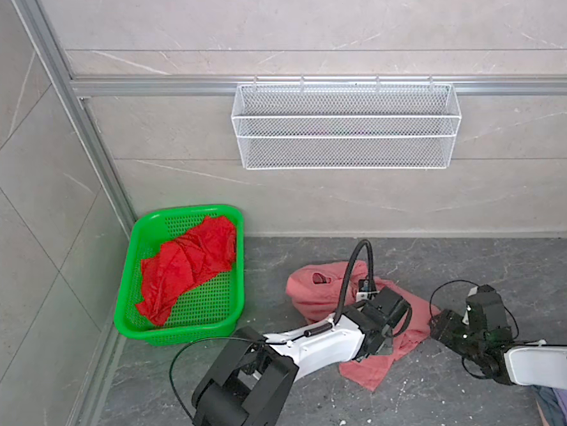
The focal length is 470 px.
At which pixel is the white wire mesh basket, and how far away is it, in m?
(290, 131), 0.898 m
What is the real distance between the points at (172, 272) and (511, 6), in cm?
86.8
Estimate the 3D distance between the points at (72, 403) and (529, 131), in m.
1.152
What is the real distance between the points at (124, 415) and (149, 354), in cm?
14.5
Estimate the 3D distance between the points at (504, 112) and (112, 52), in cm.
80.3
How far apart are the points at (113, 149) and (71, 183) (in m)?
0.139
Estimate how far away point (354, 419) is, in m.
0.916
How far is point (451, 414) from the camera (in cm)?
92.5
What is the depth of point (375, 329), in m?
0.732
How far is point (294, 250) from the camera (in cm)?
119.8
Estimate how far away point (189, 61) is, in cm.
91.0
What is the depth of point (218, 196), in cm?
116.1
